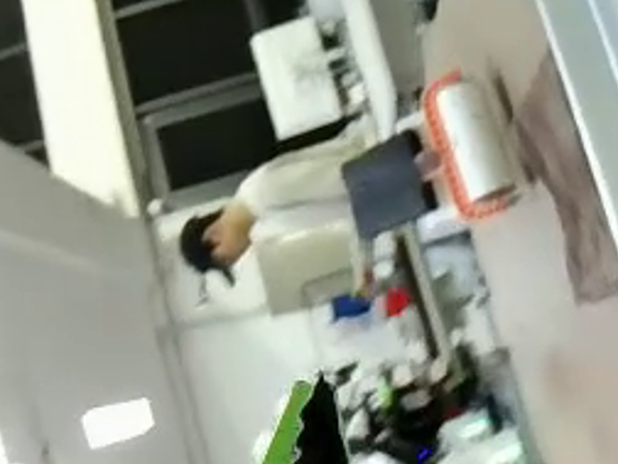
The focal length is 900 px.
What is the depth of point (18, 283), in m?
3.602
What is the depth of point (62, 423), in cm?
357.2
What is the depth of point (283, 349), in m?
5.559
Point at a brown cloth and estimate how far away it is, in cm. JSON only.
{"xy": [560, 163], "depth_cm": 63.9}
